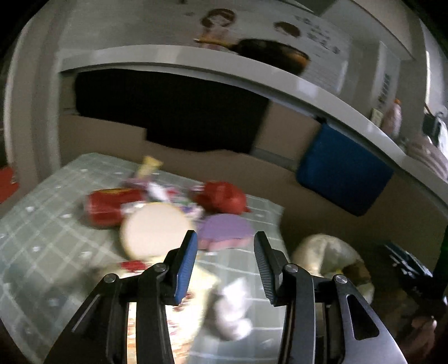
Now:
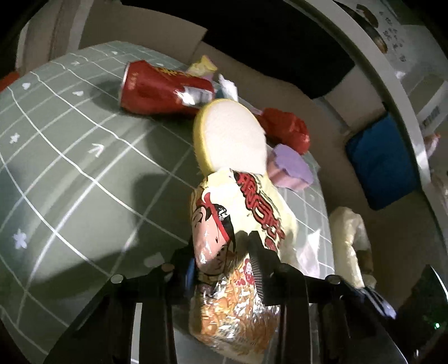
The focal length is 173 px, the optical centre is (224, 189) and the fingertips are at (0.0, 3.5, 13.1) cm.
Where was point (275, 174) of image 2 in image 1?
[207, 243]
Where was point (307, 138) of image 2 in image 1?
[236, 200]
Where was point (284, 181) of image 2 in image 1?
[219, 246]
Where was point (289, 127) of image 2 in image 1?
[217, 198]
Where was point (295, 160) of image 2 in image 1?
[226, 224]
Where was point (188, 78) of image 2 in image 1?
[127, 193]
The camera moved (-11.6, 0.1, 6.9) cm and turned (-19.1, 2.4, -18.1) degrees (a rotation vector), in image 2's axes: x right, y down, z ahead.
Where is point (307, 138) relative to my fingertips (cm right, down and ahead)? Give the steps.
Match in image 1: (236, 200)
Lens distortion: too large to triangulate
Depth ≈ 25.4 cm
Right of the camera ≈ 13.7 cm
Down from the camera ≈ -8.4 cm
Offset = (right, down, depth) − fingertips = (13.7, -8.4, 25.4) − (0.0, 3.5, 13.1) = (13.7, -11.9, 12.3) cm
Would the fingertips close on that exact spot? no
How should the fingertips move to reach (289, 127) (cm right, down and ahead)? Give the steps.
Match in image 1: (217, 198)
Lens distortion: too large to triangulate
Depth ≈ 24.9 cm
Right of the camera ≈ 10.3 cm
Down from the camera ≈ -9.8 cm
Offset = (right, down, depth) − fingertips = (10.3, -9.8, 24.9) − (0.0, 3.5, 13.1) = (10.3, -13.3, 11.8) cm
Would the fingertips close on that exact spot? no
